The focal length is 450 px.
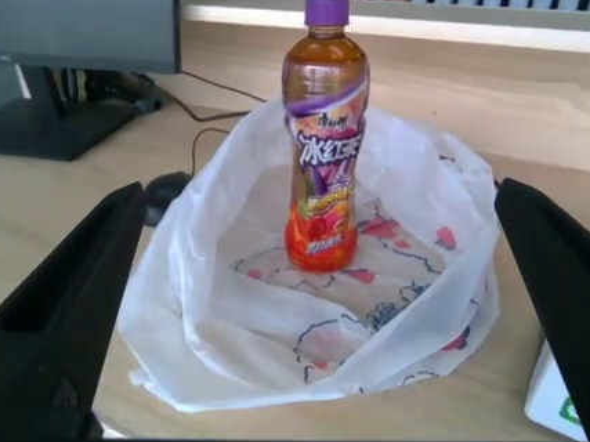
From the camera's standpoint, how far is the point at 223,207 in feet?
1.338

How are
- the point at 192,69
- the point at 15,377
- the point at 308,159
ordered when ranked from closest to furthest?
the point at 15,377 → the point at 308,159 → the point at 192,69

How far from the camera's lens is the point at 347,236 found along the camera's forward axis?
0.397 m

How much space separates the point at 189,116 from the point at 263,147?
31.2 cm

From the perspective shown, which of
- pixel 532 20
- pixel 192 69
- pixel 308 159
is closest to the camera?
pixel 308 159

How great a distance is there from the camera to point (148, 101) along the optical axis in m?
0.735

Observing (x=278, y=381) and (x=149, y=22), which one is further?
(x=149, y=22)

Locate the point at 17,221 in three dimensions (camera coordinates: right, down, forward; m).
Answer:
(-0.298, 0.001, 0.487)

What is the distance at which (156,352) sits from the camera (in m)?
0.300

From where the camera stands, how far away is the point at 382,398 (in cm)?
30.5

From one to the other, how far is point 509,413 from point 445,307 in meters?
0.075

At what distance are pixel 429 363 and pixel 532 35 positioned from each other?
333 millimetres

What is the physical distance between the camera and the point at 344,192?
0.371 meters

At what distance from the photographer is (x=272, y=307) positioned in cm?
36.2

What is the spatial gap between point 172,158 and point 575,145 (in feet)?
1.675

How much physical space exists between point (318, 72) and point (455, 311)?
193 mm

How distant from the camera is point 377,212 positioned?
1.564ft

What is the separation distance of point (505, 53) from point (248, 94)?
362 millimetres

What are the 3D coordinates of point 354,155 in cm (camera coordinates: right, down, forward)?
(4.5, -5.1, 35.8)

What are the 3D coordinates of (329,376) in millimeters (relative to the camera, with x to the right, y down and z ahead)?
(21, 100, 296)

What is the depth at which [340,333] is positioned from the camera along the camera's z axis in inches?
13.27

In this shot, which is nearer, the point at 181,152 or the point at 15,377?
the point at 15,377

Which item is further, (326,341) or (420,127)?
(420,127)
